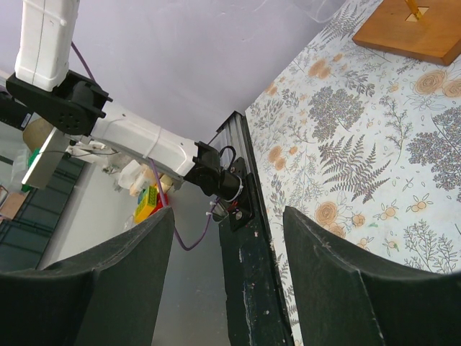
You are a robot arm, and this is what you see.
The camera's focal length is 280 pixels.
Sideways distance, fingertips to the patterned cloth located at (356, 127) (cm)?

My estimate is 20.9 cm to the right.

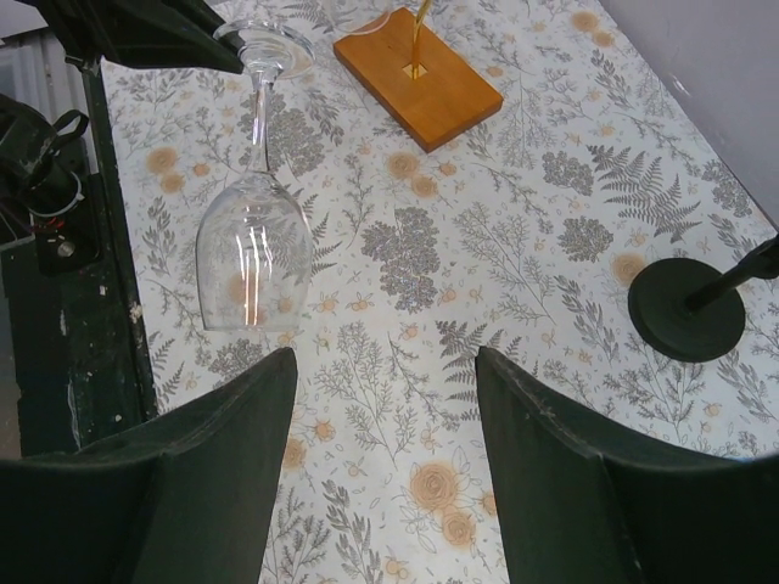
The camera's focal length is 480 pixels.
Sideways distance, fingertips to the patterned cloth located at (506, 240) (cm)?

My estimate is 13.3 cm to the right.

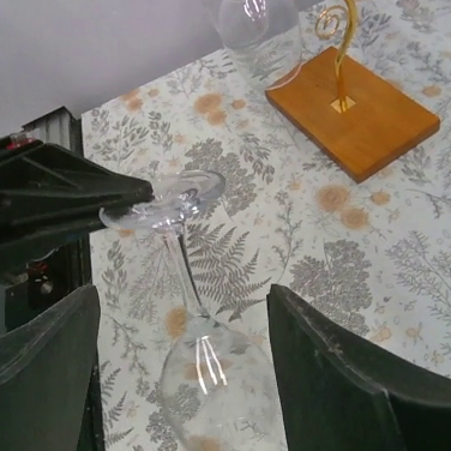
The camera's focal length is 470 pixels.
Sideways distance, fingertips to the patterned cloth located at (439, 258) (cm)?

My estimate is 26.5 cm to the right.

